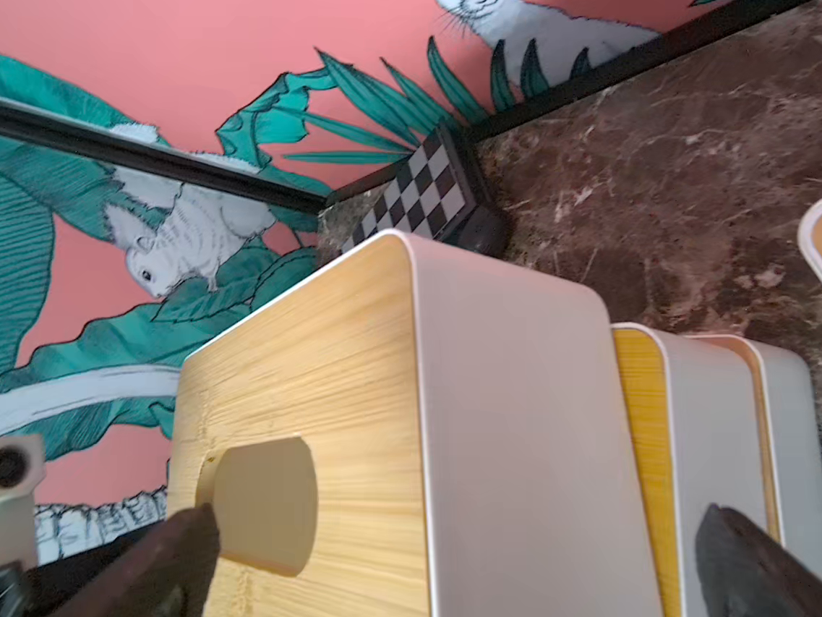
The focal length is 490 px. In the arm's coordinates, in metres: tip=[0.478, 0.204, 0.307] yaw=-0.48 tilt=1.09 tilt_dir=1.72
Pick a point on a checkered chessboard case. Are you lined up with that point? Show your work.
Checkered chessboard case: pixel (435, 192)
Where the gripper would land if lowered vertically: (700, 494)
Gap right in the picture ≈ -0.284 m
Gap up in the picture ≈ 0.249 m
Picture right, in the arm's axes = (cos(yaw), sin(yaw)) = (cos(-0.48), sin(-0.48)) = (0.887, -0.462)
Picture up, in the arm's axes = (-sin(yaw), cos(yaw)) = (0.462, 0.887)
Move = gap right × picture right + gap up × picture up = -0.284 × (0.887, -0.462) + 0.249 × (0.462, 0.887) = (-0.137, 0.352) m
Target = tip + move = (0.478, 0.204) + (-0.137, 0.352) = (0.341, 0.556) m
Distance to move = √((-0.137)² + 0.352²) = 0.378 m
Lined up (within 0.02 m)? 0.378 ≥ 0.02, so no
